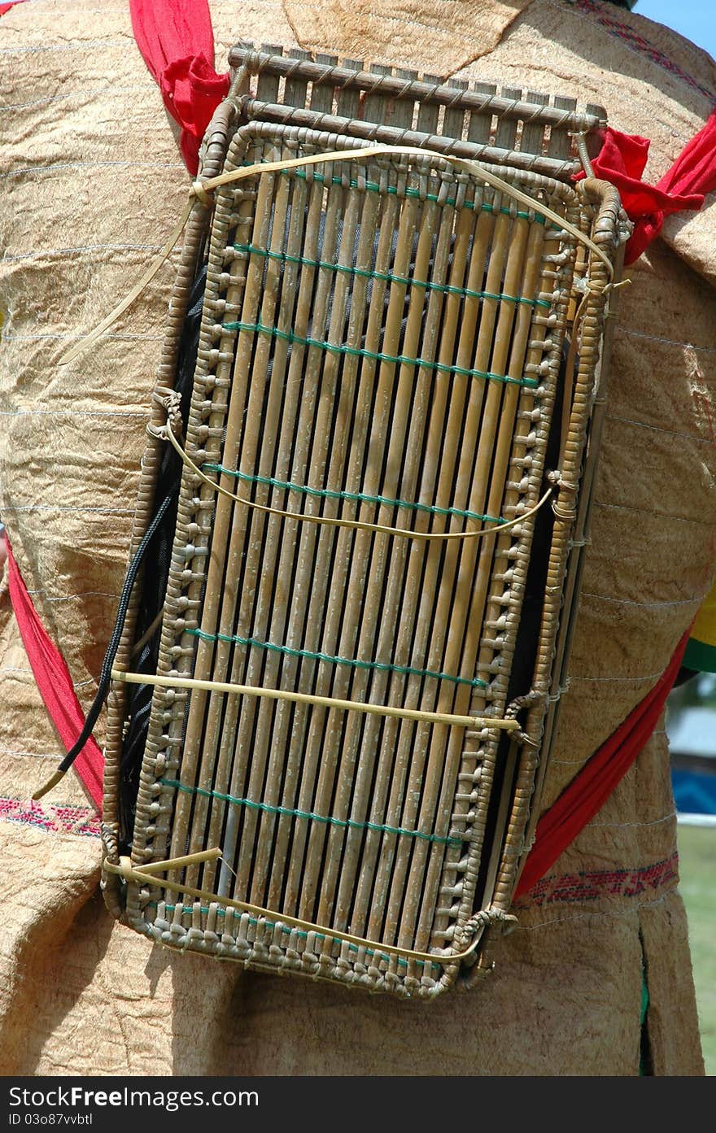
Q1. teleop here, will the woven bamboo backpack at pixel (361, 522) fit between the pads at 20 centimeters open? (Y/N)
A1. N.

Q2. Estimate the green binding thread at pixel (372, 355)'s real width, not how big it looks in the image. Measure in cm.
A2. The green binding thread at pixel (372, 355) has a width of 0.3 centimeters.

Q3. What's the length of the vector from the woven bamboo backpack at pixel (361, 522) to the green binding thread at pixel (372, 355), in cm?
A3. The woven bamboo backpack at pixel (361, 522) and the green binding thread at pixel (372, 355) sit about 9.9 centimeters from each other.

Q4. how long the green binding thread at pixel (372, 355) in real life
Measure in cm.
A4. Measured end to end, the green binding thread at pixel (372, 355) is approximately 19.0 centimeters.

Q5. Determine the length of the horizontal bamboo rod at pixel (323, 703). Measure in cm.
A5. The object referred to as the horizontal bamboo rod at pixel (323, 703) is roughly 24.5 centimeters long.

